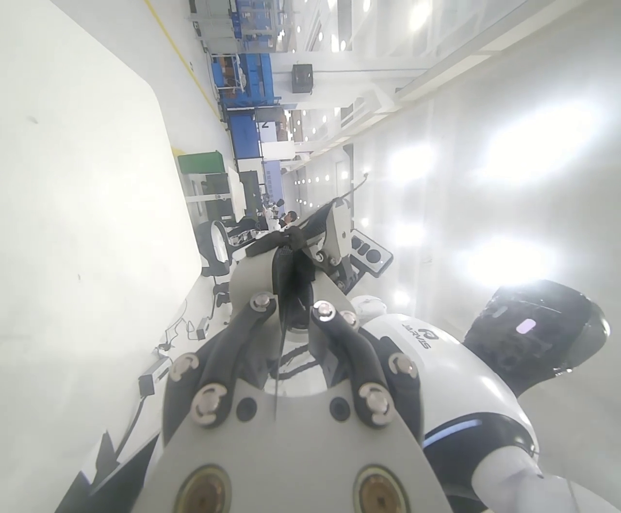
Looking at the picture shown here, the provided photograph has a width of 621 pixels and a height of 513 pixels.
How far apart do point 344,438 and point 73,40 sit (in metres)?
0.666

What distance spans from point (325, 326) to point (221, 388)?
0.041 m

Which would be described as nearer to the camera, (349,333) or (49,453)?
(349,333)

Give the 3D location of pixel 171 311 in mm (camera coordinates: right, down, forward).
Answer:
(-335, 149, 569)

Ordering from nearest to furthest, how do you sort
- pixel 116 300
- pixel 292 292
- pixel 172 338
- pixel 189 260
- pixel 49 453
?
pixel 292 292
pixel 49 453
pixel 116 300
pixel 189 260
pixel 172 338

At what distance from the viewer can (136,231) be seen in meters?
0.468

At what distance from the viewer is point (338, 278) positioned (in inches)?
7.56

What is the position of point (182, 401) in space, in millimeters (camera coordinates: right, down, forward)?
(-35, 44, 65)

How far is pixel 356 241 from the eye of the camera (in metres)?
0.281

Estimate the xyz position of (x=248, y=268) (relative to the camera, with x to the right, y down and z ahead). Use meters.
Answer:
(-0.027, 0.008, 0.115)

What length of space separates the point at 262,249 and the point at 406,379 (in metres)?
0.088

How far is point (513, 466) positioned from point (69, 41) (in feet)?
3.099

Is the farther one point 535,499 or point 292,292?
point 535,499

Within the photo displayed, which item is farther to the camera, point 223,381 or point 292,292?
point 292,292

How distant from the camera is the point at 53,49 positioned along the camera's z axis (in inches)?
13.09

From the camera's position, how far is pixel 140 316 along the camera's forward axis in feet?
1.460

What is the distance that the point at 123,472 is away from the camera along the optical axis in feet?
1.636

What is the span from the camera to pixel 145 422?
4.432ft

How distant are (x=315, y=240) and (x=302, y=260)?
0.058m

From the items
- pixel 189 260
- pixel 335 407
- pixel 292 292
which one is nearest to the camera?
pixel 335 407

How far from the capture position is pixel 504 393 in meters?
0.366

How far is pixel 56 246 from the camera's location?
0.942ft

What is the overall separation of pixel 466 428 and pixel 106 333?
573 mm
